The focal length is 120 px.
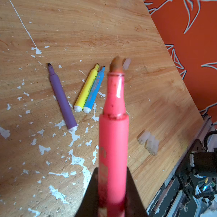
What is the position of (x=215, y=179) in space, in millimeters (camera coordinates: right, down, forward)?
(366, 227, 423)

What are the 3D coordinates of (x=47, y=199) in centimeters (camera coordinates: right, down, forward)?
(-8.4, 11.6, 17.1)

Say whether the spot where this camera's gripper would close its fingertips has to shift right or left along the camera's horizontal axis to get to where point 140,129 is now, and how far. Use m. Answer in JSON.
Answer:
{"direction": "right", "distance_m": 0.080}

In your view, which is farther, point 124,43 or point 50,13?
point 124,43

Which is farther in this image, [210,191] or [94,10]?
[210,191]

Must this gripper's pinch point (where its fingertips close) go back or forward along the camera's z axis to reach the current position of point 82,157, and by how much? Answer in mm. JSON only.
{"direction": "forward", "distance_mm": 116}

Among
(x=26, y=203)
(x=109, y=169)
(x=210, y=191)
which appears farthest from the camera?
(x=210, y=191)

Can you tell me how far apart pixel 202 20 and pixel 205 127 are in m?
0.419

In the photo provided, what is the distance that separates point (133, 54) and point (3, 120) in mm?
361

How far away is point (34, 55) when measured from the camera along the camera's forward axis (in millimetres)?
216

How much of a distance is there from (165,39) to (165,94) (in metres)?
0.364

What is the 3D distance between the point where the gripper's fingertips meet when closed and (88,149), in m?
0.132

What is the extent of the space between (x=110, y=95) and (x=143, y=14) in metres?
0.621

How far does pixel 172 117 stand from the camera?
403mm

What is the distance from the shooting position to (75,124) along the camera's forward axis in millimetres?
208

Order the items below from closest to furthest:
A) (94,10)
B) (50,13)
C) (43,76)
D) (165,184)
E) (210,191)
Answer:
(43,76)
(50,13)
(165,184)
(94,10)
(210,191)

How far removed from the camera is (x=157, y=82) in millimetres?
418

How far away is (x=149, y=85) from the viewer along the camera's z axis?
0.384m

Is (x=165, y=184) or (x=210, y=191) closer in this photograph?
(x=165, y=184)

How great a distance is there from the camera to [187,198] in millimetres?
325

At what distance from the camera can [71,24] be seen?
0.932 feet

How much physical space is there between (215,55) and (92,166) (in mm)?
634

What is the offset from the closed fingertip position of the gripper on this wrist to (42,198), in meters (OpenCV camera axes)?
(-0.089, 0.065, 0.072)

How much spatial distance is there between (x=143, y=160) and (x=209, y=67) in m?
0.520

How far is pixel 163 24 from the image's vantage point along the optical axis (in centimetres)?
61.0

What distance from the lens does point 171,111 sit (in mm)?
411

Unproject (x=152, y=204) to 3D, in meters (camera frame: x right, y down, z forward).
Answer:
(0.094, 0.191, 0.265)
